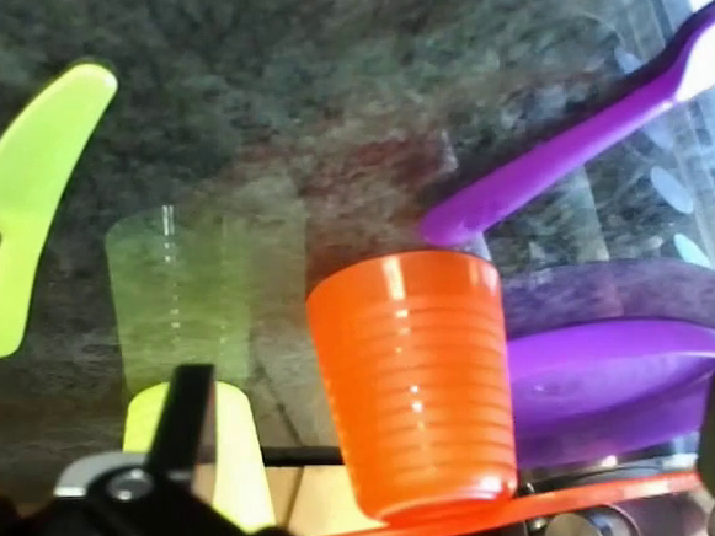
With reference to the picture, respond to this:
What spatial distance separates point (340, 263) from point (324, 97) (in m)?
0.099

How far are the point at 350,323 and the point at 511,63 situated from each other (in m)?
0.121

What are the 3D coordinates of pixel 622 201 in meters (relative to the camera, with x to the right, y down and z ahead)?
(0.089, -0.022, 0.314)

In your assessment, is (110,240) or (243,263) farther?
(243,263)

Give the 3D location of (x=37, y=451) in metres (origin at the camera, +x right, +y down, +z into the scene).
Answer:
(-0.177, 0.102, 0.483)

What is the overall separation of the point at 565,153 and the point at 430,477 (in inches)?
4.52

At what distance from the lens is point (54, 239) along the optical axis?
28.5 cm

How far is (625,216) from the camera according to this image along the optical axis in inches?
12.85

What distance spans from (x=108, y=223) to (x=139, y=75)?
0.072 m

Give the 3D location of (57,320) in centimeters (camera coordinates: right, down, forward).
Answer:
(-11.6, 2.0, 33.9)

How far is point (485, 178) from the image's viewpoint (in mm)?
283

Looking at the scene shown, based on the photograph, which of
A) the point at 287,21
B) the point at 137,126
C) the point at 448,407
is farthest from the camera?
the point at 448,407

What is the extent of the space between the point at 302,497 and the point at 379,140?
339 millimetres

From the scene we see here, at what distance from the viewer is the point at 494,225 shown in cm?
31.8

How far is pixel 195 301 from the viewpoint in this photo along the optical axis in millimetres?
339

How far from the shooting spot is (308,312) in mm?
354

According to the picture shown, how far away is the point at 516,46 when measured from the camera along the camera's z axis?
0.761 ft

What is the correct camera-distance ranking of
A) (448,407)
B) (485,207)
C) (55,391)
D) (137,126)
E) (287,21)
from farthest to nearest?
(55,391) > (448,407) > (485,207) > (137,126) > (287,21)

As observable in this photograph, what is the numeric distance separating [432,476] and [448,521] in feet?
0.101

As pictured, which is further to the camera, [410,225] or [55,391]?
[55,391]

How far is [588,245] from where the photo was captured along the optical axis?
0.343 metres

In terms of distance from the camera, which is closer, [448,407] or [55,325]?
[448,407]

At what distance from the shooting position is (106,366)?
15.20 inches
